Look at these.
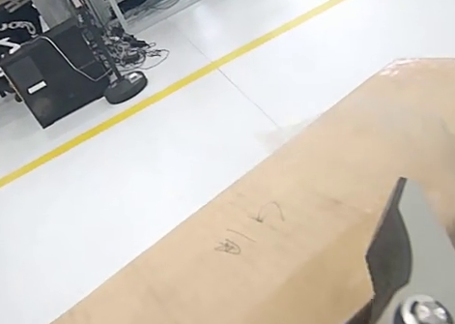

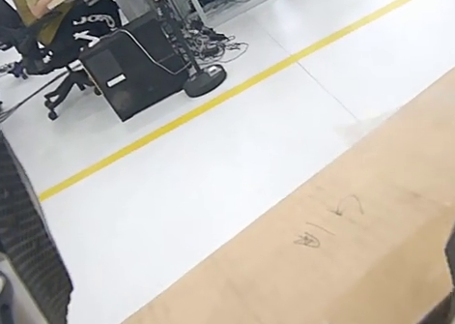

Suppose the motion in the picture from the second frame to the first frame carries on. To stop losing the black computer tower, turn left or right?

Left

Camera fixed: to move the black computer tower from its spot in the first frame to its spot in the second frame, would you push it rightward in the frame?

Yes

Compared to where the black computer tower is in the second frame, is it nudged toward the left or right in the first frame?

Left

